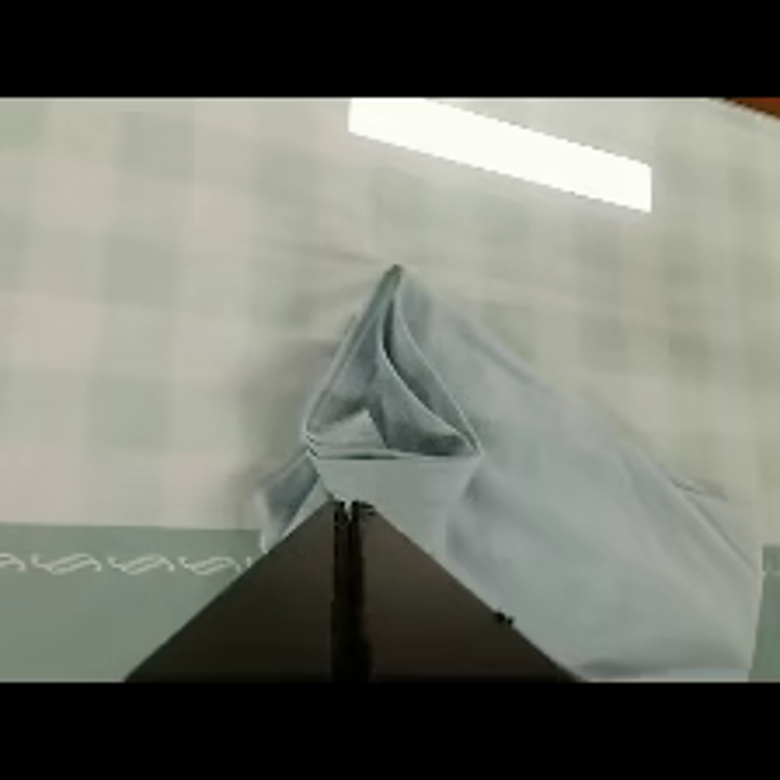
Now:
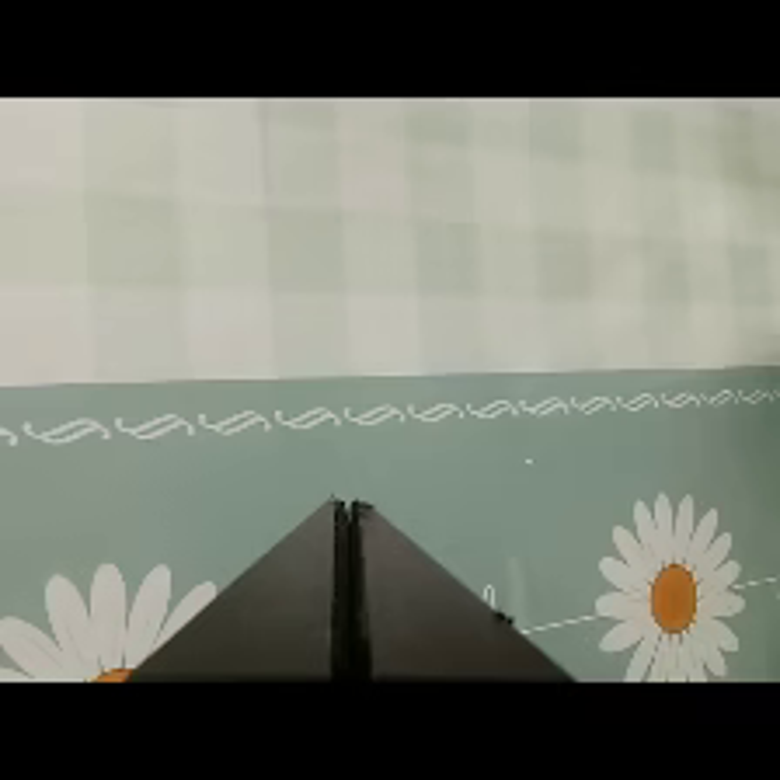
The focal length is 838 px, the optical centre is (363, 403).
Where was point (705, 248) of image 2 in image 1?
[737, 441]
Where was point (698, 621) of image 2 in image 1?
out of view
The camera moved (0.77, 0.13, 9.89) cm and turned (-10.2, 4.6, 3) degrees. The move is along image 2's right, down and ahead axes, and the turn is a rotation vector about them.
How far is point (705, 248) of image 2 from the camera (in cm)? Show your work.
In image 1: (737, 441)
Lens distortion: small
With the camera's turn undone = (737, 441) rotated by (10.2, -4.6, -3) degrees = (660, 275)
Shift in x = 660 - 705 = -45 px
Pixels from centre = 660 - 363 = 297 px
Depth = (focal length * move right - pixels from centre * move ahead) / shift = (838 * 0.77 - 297 * 9.89) / (-45) = (645.26 - 2937.33) / (-45) = -2292.07 / (-45) = 50.9 cm
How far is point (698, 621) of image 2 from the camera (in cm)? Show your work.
In image 1: out of view, so can't triangulate
Estimated depth ≈ 47.9 cm
